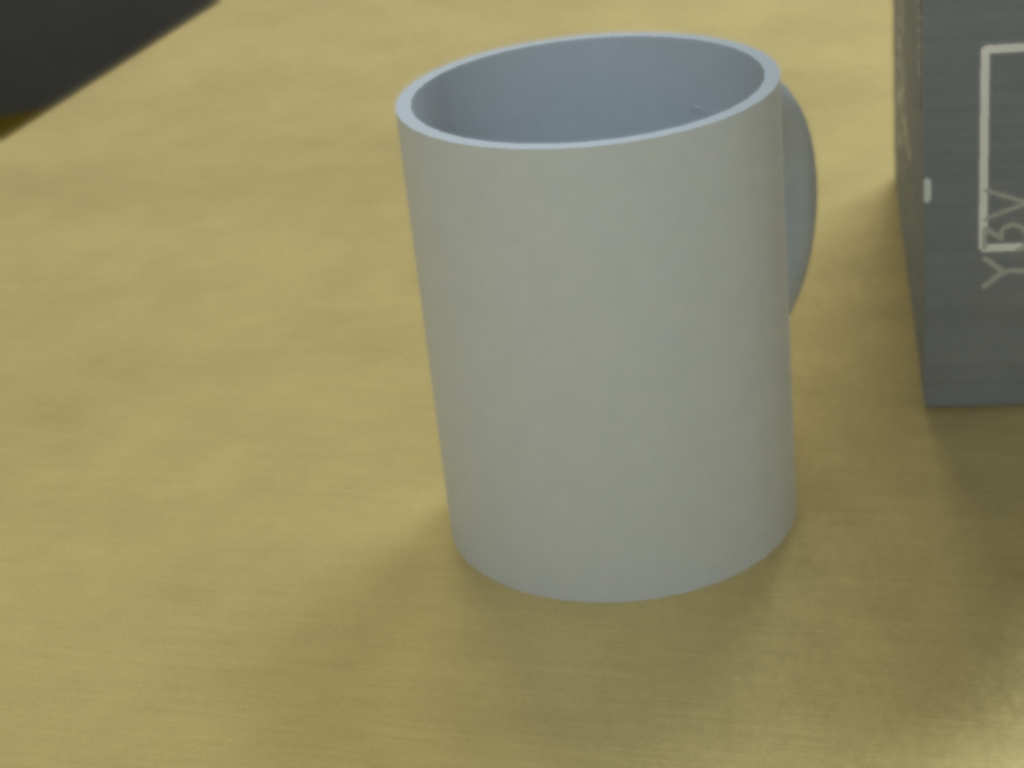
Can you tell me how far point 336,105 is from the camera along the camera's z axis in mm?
709

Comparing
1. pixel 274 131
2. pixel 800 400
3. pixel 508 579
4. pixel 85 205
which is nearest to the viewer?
pixel 508 579

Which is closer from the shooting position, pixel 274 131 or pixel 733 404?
pixel 733 404

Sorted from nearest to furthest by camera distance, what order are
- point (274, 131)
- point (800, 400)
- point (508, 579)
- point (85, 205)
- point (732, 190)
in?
point (732, 190)
point (508, 579)
point (800, 400)
point (85, 205)
point (274, 131)

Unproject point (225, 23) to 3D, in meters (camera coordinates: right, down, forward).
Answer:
(-0.132, -0.166, 0.846)

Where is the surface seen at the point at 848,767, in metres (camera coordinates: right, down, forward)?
(0.058, 0.066, 0.318)

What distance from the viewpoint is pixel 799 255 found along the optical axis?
1.405 feet

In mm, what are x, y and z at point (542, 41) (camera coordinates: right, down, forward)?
(7, -74, 397)

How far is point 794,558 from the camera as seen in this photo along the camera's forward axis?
0.380m

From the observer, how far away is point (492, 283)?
1.144 feet

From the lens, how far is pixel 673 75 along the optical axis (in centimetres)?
39.4

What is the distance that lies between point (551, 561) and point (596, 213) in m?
0.077

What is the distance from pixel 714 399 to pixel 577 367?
2.9 cm

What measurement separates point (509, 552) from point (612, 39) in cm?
11.3

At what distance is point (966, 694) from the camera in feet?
1.092

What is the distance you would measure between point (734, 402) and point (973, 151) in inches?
3.59

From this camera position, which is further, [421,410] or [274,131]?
[274,131]

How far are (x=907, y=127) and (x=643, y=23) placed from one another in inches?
12.12

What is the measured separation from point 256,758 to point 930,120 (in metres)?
0.199

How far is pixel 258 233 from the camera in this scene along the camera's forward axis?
58.9 centimetres

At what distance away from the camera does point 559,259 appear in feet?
1.117

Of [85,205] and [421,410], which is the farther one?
[85,205]

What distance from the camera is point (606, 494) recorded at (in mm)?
361
